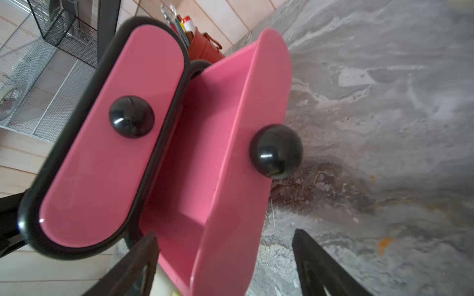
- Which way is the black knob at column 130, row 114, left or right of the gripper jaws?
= left
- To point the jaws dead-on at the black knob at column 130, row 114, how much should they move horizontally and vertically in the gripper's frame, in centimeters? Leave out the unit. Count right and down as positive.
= -6.8, -5.5
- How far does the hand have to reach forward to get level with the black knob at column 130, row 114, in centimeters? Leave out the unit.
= 4.9
